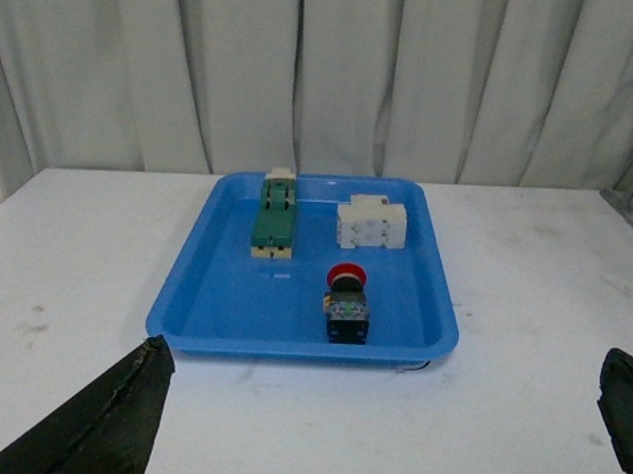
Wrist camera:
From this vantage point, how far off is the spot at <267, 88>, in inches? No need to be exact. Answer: 26 in.
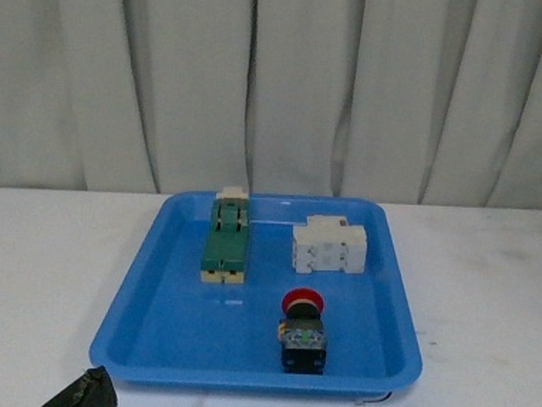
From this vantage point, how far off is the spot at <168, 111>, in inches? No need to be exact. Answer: 27 in.
